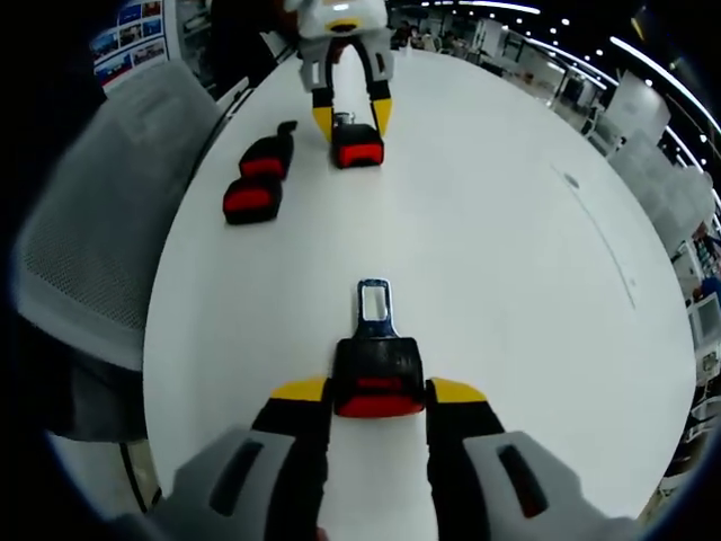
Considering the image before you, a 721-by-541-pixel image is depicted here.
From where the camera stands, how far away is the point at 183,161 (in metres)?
0.241

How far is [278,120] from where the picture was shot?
1.001 ft

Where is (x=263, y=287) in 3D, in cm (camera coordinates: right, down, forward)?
(-7.8, 0.8, 16.6)

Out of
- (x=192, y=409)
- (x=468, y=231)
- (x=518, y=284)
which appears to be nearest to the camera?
(x=192, y=409)

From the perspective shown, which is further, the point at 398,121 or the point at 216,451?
the point at 398,121

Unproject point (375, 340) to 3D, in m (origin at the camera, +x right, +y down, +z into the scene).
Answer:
(0.004, 0.035, 0.128)

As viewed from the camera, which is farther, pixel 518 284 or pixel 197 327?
pixel 518 284

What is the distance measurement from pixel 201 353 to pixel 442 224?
0.226 meters

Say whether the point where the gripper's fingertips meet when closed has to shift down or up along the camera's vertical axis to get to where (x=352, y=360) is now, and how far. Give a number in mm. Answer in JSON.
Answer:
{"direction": "up", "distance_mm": 18}

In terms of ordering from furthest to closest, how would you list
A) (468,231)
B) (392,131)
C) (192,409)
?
(392,131) → (468,231) → (192,409)

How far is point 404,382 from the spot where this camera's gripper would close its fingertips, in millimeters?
24

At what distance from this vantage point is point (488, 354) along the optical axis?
0.492 ft

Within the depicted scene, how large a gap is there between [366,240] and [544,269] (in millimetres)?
178

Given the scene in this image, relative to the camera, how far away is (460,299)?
17.0 cm

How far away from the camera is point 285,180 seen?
0.736 ft

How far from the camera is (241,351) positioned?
0.142 m

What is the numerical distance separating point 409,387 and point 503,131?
48.1cm

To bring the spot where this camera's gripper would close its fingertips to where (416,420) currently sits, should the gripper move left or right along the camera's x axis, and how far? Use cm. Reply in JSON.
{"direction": "right", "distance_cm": 2.6}

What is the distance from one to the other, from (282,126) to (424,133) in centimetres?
20.6

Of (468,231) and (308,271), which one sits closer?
(308,271)

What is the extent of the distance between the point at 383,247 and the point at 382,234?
0.041 ft

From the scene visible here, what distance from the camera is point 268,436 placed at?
2.23 inches

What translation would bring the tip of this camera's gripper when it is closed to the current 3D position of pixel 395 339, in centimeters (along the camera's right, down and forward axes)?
(1.2, -2.7, 0.3)

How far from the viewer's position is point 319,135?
0.273 m

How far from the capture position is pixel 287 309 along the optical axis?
0.159 m

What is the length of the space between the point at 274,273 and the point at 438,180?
0.191 m

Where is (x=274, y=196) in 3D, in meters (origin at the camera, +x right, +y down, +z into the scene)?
(-0.077, -0.066, 0.180)
